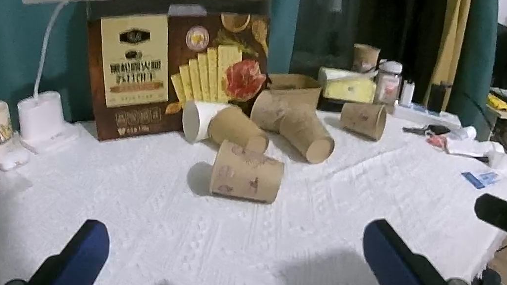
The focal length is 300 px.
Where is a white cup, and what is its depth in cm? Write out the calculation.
Pixel: (195, 119)
Opposite edges: (202, 139), (206, 102)
Size in the image = √((206 - 202)² + (139 - 102)²) = 37 px
Physical size ≈ 6.3 cm
Distance = focal length × physical size / size in the image = 300 × 6.3 / 37 = 51.1 cm
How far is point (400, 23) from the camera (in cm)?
109.9
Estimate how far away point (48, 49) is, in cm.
49.0
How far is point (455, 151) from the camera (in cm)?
51.3
